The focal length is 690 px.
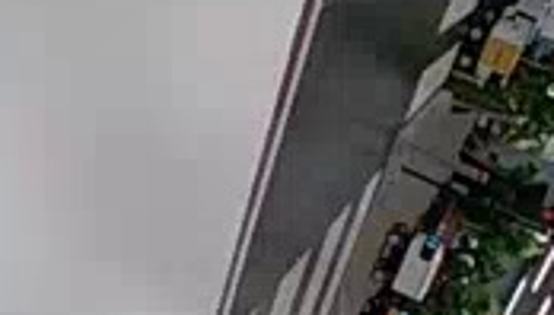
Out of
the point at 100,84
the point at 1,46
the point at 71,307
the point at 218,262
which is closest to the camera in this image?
the point at 1,46

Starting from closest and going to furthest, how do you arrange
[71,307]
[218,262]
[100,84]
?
[100,84] → [71,307] → [218,262]

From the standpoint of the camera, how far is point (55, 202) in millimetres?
374

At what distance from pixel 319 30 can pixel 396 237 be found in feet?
17.232

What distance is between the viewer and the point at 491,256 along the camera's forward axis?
32.728ft

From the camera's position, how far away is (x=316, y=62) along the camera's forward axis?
3451mm

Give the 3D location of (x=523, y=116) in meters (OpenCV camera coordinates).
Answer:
(3.066, -0.520, 8.628)

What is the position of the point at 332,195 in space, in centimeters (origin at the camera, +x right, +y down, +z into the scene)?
(39.5, 27.0, 496.8)

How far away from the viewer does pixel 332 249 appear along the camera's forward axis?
578.5 centimetres

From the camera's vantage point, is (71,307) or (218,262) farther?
(218,262)

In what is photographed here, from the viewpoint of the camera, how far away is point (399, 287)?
26.124ft

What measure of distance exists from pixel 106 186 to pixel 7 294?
0.274 feet

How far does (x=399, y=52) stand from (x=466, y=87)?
3.433m

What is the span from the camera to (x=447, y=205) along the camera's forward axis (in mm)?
9901

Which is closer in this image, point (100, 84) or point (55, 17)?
point (55, 17)

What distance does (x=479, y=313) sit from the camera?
9.759 meters

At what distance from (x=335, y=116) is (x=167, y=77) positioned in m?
3.797

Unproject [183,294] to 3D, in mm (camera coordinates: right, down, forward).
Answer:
(-83, 121, 613)

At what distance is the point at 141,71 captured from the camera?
394mm

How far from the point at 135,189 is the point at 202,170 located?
0.090 meters

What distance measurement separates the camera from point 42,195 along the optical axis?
359 millimetres

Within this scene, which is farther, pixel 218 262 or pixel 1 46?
pixel 218 262

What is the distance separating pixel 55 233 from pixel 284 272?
4287 mm
